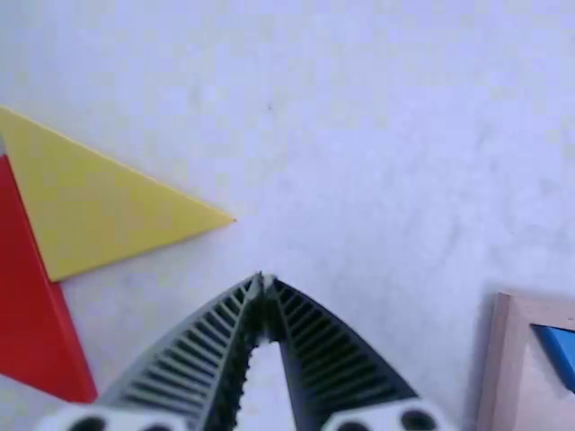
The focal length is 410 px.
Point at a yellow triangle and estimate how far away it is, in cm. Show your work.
Position in the image: (96, 213)
Edge pixels: (61, 278), (117, 162)
Apparent span = sqrt((117 - 61)^2 + (278 - 162)^2) = 129 px
Real span ≈ 4.3 cm
Depth = focal length * real span / apparent span = 410 * 4.3 / 129 = 13.7 cm
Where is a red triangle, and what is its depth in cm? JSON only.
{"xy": [42, 355], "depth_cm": 13.6}
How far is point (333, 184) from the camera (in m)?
0.15
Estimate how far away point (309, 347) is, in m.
0.10
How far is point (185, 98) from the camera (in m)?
0.15
